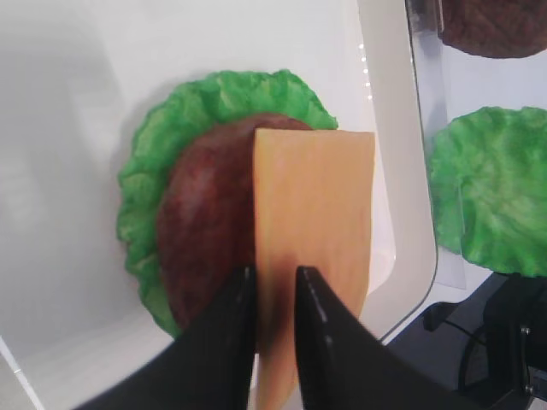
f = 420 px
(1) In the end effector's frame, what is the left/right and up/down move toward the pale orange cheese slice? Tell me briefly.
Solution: Correction is 1.1 centimeters right and 2.5 centimeters up.
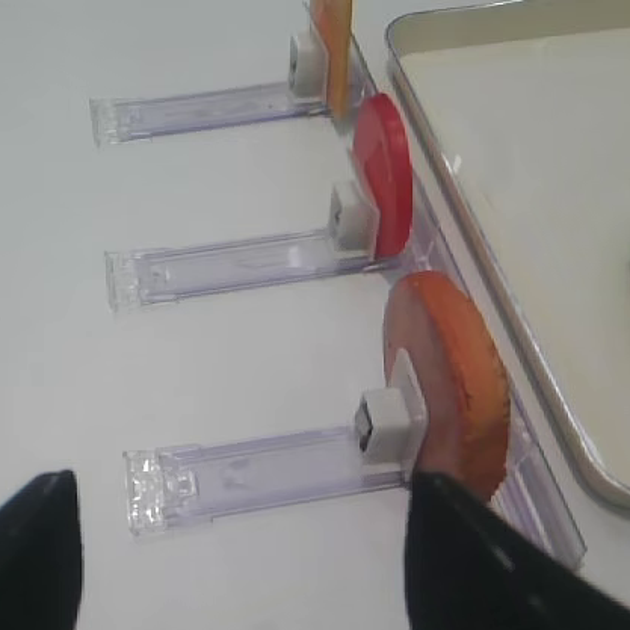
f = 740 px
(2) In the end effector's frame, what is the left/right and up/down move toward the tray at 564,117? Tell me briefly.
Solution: Correction is 21.1 centimeters right and 2.3 centimeters up.
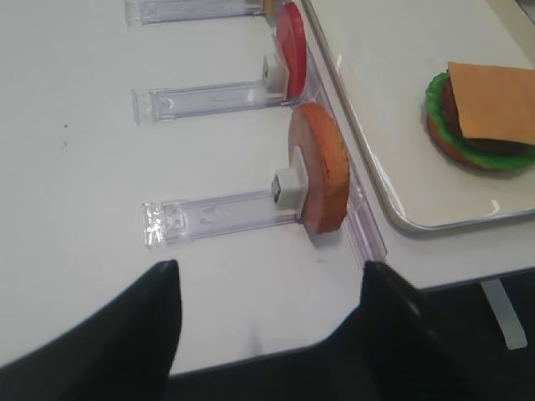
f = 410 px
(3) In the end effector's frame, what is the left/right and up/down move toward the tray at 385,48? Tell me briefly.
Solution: Correction is 13.4 centimeters right and 4.2 centimeters up.
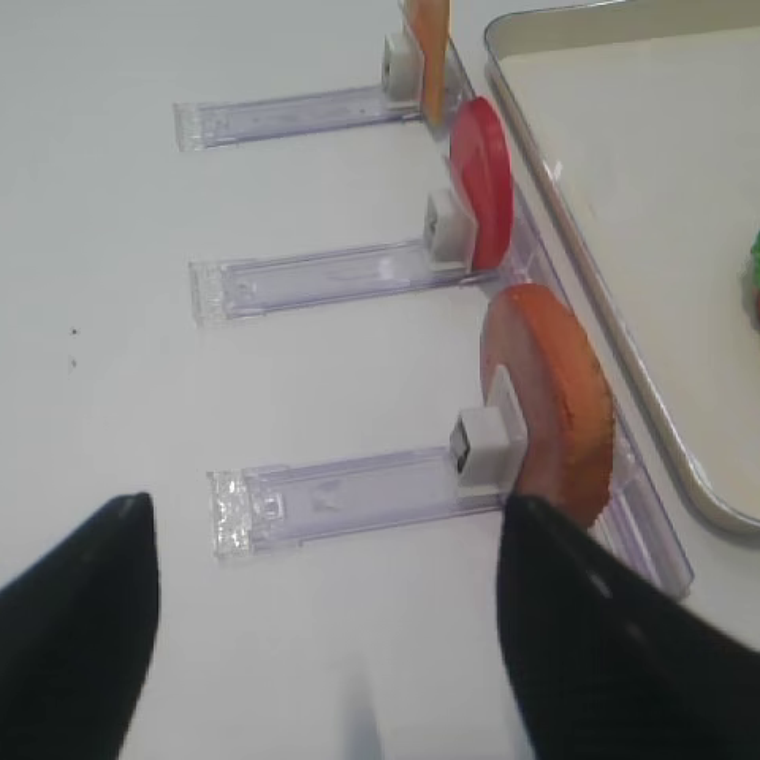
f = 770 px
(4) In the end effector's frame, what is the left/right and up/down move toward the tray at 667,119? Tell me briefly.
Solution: Correction is 21.3 centimeters right and 2.4 centimeters up.
